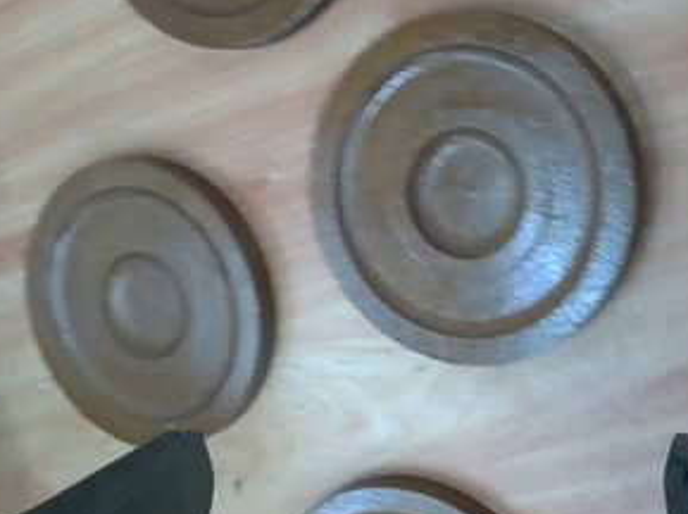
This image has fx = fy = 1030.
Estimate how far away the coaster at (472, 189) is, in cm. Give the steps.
True size ≈ 10.8 cm
Edges: (474, 13), (474, 362)
Size in pixels = 362 - 13 = 349 px
Distance = focal length × true size / size in pixels = 1030 × 10.8 / 349 = 31.9 cm
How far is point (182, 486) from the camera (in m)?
0.13
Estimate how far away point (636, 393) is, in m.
0.32
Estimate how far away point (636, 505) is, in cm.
32.7
